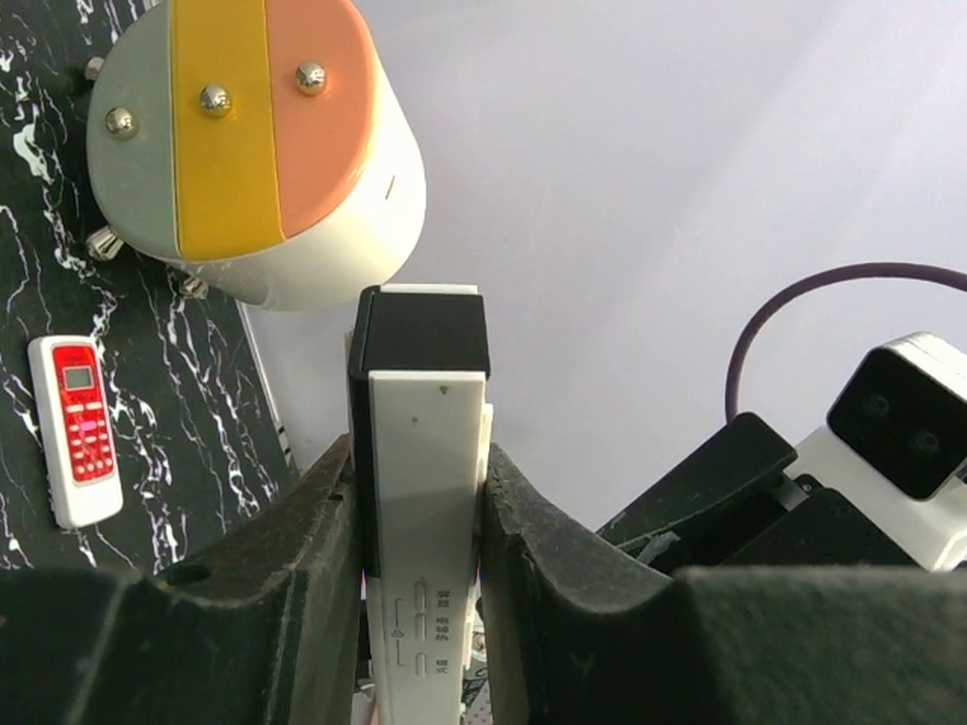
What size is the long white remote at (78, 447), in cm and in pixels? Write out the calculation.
Physical span ~ 13.4 cm
Edge pixels: (60, 335), (91, 523)
Span in the image = sqrt((91 - 60)**2 + (523 - 335)**2) = 191 px
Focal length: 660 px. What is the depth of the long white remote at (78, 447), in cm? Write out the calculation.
Depth = focal length * physical span / span in the image = 660 * 13.4 / 191 = 46.3 cm
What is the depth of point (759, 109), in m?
0.654
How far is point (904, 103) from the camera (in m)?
0.627
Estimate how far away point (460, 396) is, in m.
0.102
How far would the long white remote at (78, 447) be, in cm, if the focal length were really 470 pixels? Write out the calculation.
Depth = focal length * physical span / span in the image = 470 * 13.4 / 191 = 33.0 cm
